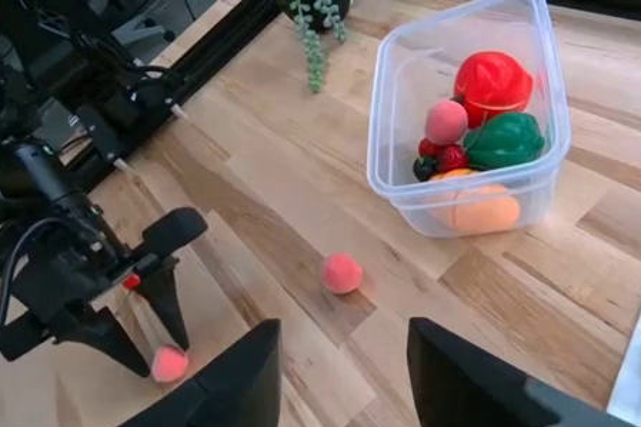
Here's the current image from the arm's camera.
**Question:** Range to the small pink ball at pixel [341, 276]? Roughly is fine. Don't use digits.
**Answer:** three hundred sixty-two millimetres

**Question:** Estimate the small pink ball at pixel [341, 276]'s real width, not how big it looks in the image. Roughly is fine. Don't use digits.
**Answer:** thirty millimetres

